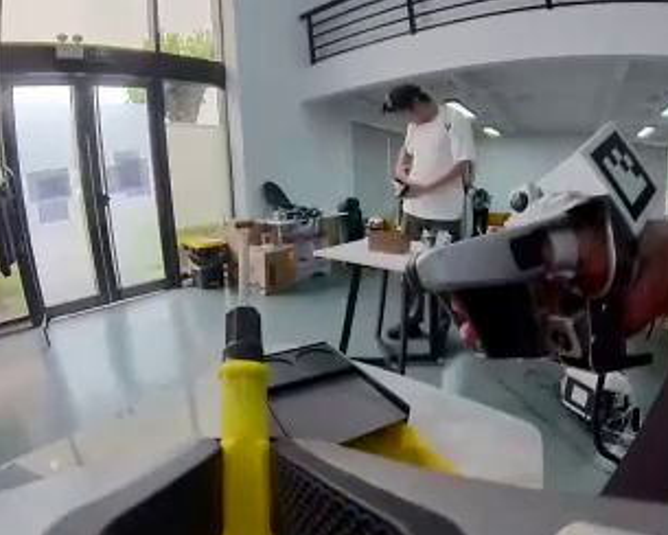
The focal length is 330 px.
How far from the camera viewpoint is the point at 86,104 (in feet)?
8.118

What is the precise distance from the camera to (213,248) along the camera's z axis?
358.9 cm

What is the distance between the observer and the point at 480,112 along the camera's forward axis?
5453 mm

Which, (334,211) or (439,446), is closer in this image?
(439,446)

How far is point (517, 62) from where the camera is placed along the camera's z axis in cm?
297.5

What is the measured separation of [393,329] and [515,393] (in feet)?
3.357

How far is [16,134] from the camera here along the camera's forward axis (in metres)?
1.981

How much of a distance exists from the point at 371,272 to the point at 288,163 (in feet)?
6.139

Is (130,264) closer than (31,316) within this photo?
No

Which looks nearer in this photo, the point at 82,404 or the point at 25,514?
the point at 25,514

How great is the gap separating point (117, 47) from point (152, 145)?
3.769 ft

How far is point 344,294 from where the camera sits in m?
3.650

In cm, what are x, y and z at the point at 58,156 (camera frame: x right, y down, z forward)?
(-255.6, -111.5, 234.2)

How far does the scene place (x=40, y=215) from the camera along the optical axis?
228.1 centimetres

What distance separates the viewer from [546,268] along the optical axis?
19.8 cm

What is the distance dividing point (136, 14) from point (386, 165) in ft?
16.283

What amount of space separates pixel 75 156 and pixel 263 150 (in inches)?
90.36

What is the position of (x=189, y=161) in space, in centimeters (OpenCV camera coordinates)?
(-165.3, -128.6, 352.8)

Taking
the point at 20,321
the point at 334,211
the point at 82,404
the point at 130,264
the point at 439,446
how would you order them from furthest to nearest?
the point at 334,211, the point at 130,264, the point at 20,321, the point at 82,404, the point at 439,446

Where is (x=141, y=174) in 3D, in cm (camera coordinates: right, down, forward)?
(-204.2, -105.0, 309.3)

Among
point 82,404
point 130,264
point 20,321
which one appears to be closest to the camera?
point 82,404

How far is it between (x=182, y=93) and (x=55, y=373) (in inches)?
129.11

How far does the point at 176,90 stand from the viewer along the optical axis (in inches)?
127.65
